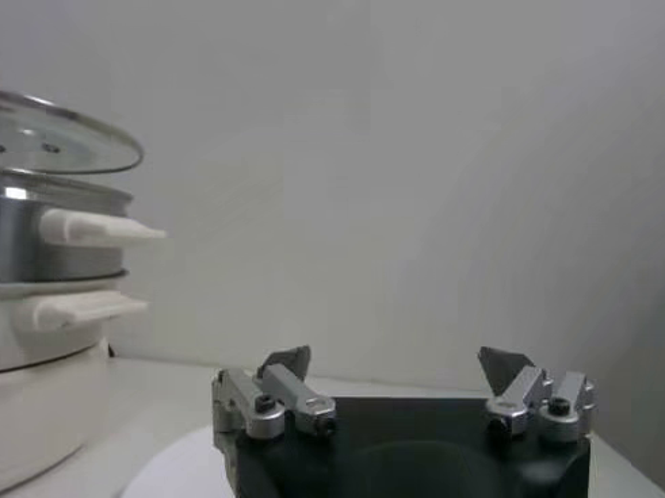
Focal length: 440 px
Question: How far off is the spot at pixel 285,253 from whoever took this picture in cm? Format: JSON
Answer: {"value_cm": 65.6}

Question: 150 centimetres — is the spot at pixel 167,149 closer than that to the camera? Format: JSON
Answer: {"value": true}

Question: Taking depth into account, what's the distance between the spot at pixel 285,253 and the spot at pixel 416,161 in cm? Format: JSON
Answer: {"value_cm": 23.2}

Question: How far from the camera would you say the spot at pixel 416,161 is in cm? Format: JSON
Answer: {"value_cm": 63.0}

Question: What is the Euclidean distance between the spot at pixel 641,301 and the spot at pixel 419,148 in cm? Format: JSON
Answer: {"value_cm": 39.0}

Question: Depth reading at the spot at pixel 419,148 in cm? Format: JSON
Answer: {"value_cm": 62.9}

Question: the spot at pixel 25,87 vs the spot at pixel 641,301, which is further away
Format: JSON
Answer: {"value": "spot at pixel 25,87"}

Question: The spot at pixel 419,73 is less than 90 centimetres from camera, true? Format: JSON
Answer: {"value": true}

